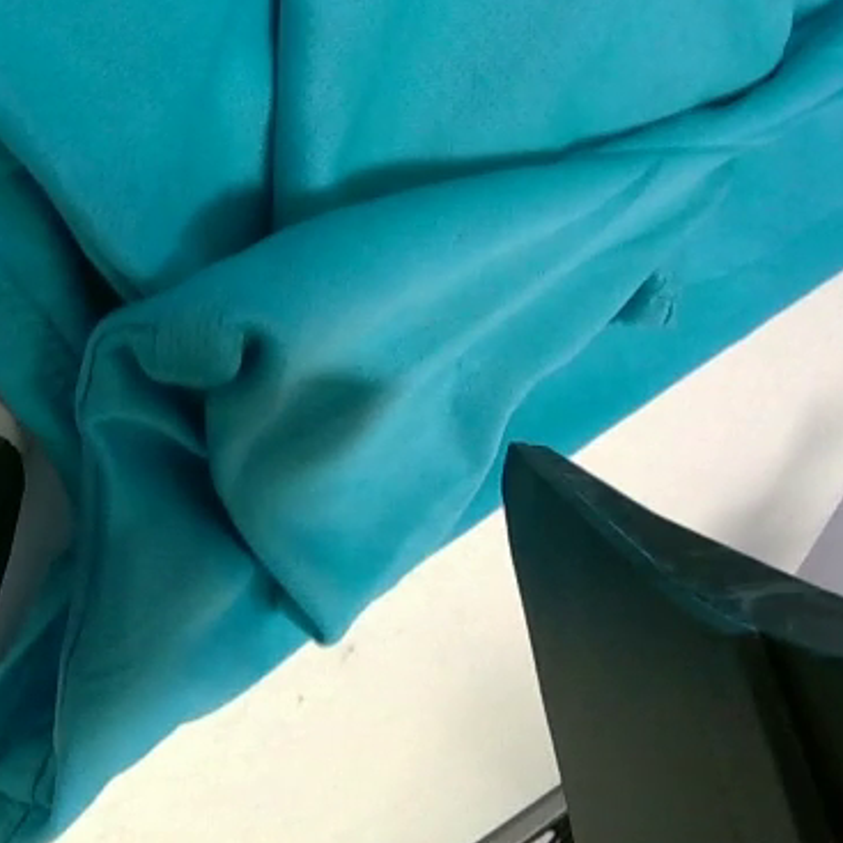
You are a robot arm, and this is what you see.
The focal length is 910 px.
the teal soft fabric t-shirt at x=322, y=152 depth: 14.2 cm
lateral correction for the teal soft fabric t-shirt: right: 1.1 cm
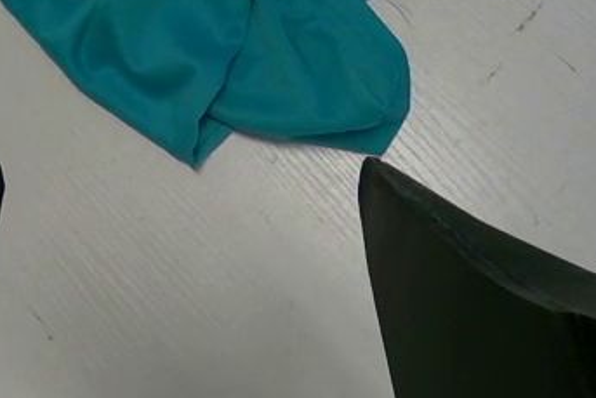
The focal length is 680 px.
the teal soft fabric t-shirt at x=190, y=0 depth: 38.5 cm
